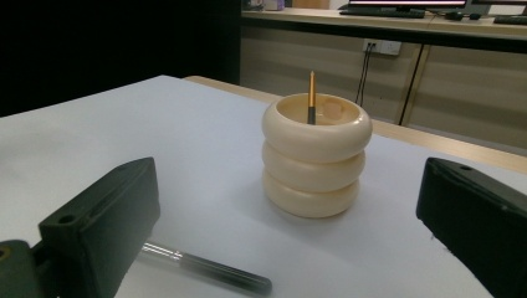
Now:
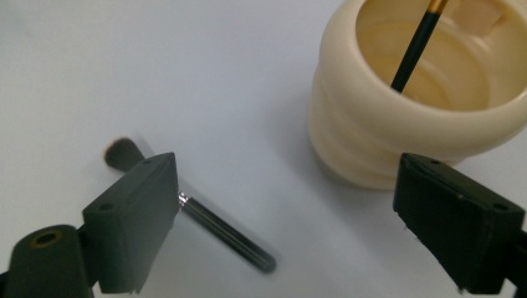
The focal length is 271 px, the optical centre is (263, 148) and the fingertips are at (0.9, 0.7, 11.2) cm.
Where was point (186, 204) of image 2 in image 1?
[180, 256]
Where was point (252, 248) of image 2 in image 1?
[248, 275]
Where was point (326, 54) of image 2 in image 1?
[267, 127]
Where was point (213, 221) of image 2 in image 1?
[207, 263]
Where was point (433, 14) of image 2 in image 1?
[311, 107]
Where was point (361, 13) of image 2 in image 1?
[278, 110]
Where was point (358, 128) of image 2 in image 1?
[300, 155]
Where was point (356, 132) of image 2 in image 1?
[300, 161]
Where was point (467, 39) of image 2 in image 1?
[332, 121]
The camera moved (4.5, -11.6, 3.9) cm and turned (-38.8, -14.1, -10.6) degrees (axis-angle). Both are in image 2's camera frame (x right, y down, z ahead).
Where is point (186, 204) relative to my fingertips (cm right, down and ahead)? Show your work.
Match in image 1: (180, 256)
Lens distortion: small
Without the rotation = (180, 256) rotated by (38.8, 14.1, 10.6) degrees = (252, 54)
Shift in y = 54 − 204 = -150 px
Pixels from centre = 54 − 148 = -94 px
Depth = (focal length × move down − pixels from centre × move ahead) ÷ shift = (271 × (-11.6) − (-94) × 3.9) ÷ (-150) = (-3143.6 − (-366.6)) ÷ (-150) = -2777 ÷ (-150) = 18.5 cm
Right of the camera = (x − centre x) × depth ÷ focal length = (186 − 263) × 18.5 ÷ 271 = -5.3 cm
Down from the camera = (y − centre y) × depth ÷ focal length = (204 − 148) × 18.5 ÷ 271 = 3.8 cm
Offset = (right, down, depth) − fingertips = (-5.3, 3.8, 18.5) − (0.9, 0.7, 11.2) = (-6.2, 3.1, 7.3) cm
Would closing now pinch that exact spot? no
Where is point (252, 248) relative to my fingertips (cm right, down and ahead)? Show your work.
Match in image 1: (248, 275)
Lens distortion: small
Without the rotation = (248, 275) rotated by (38.8, 14.1, 10.6) degrees = (311, 84)
Shift in y = 84 − 248 = -164 px
Pixels from centre = 84 − 148 = -64 px
Depth = (focal length × move down − pixels from centre × move ahead) ÷ shift = (271 × (-11.6) − (-64) × 3.9) ÷ (-164) = (-3143.6 − (-249.6)) ÷ (-164) = -2894 ÷ (-164) = 17.6 cm
Right of the camera = (x − centre x) × depth ÷ focal length = (252 − 263) × 17.6 ÷ 271 = -0.7 cm
Down from the camera = (y − centre y) × depth ÷ focal length = (248 − 148) × 17.6 ÷ 271 = 6.5 cm
Offset = (right, down, depth) − fingertips = (-0.7, 6.5, 17.6) − (0.9, 0.7, 11.2) = (-1.6, 5.8, 6.4) cm
Would closing now pinch that exact spot? no
